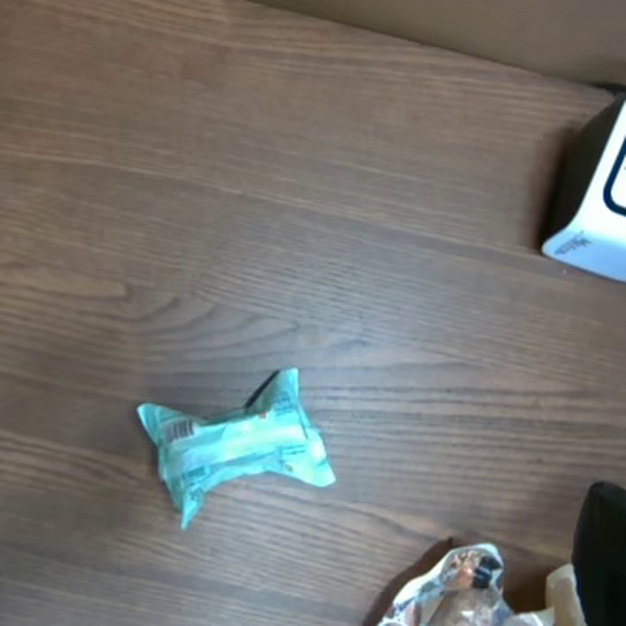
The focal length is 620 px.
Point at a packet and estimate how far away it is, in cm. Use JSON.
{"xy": [261, 440], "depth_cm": 40.7}
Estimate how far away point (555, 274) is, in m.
0.487
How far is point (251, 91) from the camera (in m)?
0.492
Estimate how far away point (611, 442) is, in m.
0.470
